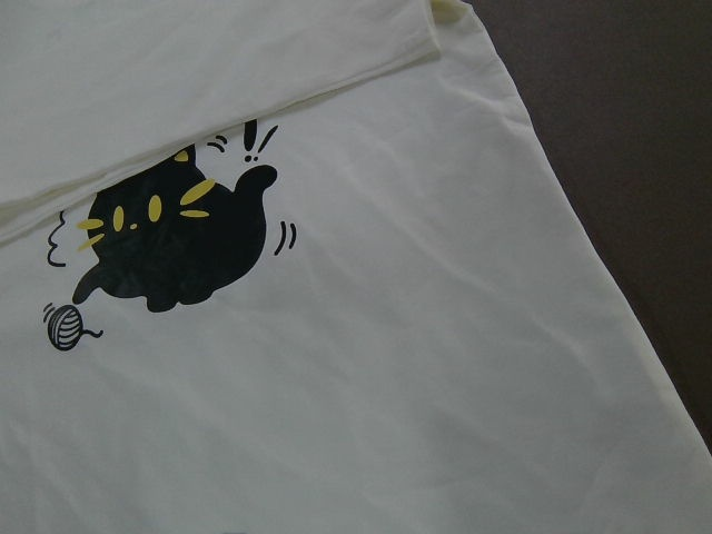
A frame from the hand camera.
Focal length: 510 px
Quick check: how far is the surface at (259, 427) from the surface at (165, 494)? Spell it out.
Seven centimetres.
Let me know how far beyond the surface at (527, 385) the surface at (157, 49) sits along the viewing direction. Spell it out.
Fourteen centimetres.
I'd like to know the distance between the surface at (290, 456) and the surface at (527, 385). Spell it out.
Thirteen centimetres.
As seen in the photo, which lies farther from the camera: the surface at (290, 456) or the surface at (36, 207)?
The surface at (36, 207).
More than 40 centimetres between the camera and the surface at (259, 427)? Answer yes or no.
No.
Could you estimate how far the surface at (385, 477) is from the camera? Spell it out.
Twenty-six centimetres.
At what distance from the camera does the surface at (165, 494) appear? Spell it out.
Twenty-nine centimetres.
